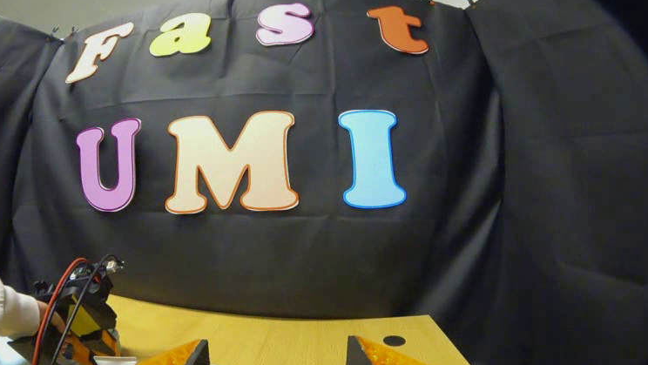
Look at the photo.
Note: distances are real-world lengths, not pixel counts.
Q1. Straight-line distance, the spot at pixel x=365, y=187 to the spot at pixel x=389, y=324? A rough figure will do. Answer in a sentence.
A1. The spot at pixel x=389, y=324 lies at a distance from the spot at pixel x=365, y=187 of about 0.44 m.

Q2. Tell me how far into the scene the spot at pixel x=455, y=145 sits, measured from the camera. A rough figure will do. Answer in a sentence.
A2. The spot at pixel x=455, y=145 lies at roughly 0.82 m from the camera.

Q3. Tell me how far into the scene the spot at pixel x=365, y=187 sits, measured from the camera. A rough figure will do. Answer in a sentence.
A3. The distance between the lens and the spot at pixel x=365, y=187 is 0.75 m.

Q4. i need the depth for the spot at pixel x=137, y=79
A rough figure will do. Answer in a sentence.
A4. The spot at pixel x=137, y=79 lies at roughly 0.77 m from the camera.

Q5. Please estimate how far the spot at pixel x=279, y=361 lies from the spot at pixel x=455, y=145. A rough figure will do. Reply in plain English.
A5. Straight-line distance, the spot at pixel x=279, y=361 to the spot at pixel x=455, y=145: 0.84 m.

